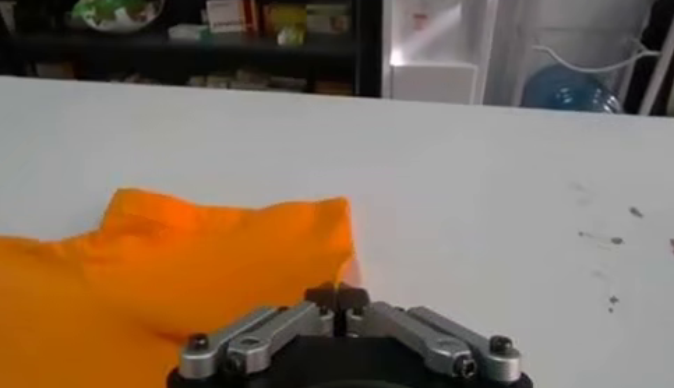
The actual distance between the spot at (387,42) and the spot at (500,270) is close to 1.155 m.
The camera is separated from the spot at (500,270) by 0.250 m.
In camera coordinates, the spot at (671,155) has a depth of 0.325 m.
